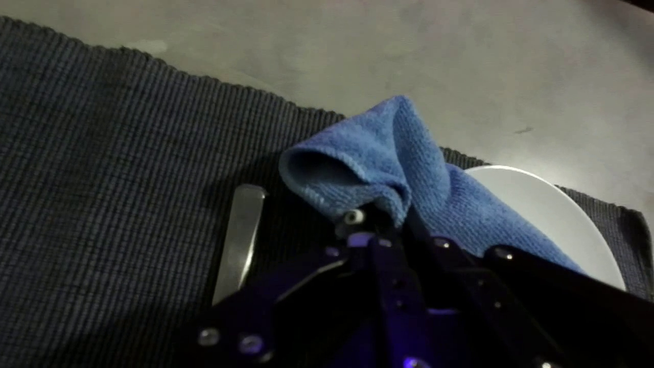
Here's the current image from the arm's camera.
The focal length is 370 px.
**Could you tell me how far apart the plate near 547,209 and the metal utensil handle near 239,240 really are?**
17.5 centimeters

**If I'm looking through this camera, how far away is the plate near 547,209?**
21.8 centimeters

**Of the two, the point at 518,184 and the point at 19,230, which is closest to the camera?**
The point at 19,230

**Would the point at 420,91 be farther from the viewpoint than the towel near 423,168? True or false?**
True

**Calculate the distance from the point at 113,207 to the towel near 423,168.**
13.4 centimeters

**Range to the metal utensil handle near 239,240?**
16.9 centimeters

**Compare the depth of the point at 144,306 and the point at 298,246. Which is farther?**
The point at 298,246

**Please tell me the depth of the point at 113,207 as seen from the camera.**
16.0 centimeters

